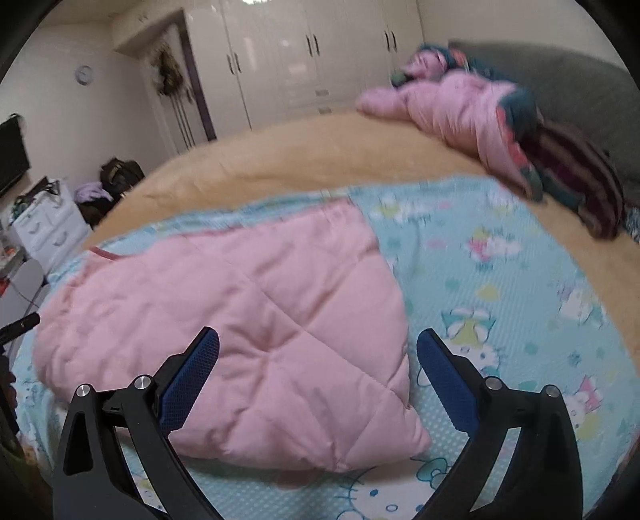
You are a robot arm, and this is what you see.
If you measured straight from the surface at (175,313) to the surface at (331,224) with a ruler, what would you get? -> The Euclidean distance from the surface at (175,313) to the surface at (331,224) measures 17.9 centimetres.
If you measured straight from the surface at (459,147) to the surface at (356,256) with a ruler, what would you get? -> The Euclidean distance from the surface at (459,147) to the surface at (356,256) measures 74.5 centimetres.
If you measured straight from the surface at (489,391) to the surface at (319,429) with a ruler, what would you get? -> The Euclidean distance from the surface at (489,391) to the surface at (319,429) measures 11.3 centimetres.
